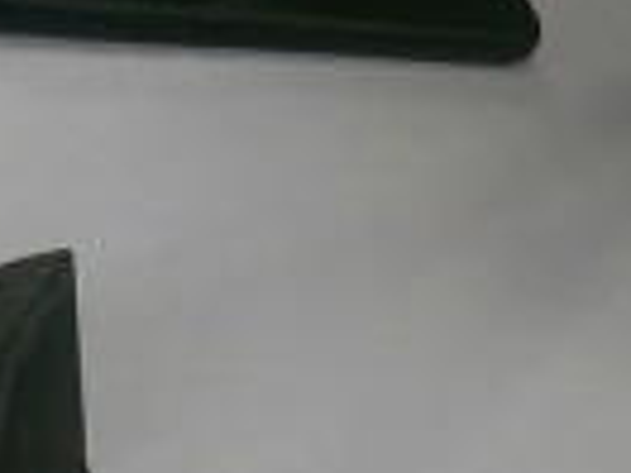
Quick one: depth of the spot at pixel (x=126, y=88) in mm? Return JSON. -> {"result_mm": 226}
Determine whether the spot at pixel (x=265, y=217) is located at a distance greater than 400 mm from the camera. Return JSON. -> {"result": false}
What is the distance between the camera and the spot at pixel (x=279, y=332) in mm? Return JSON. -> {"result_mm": 208}
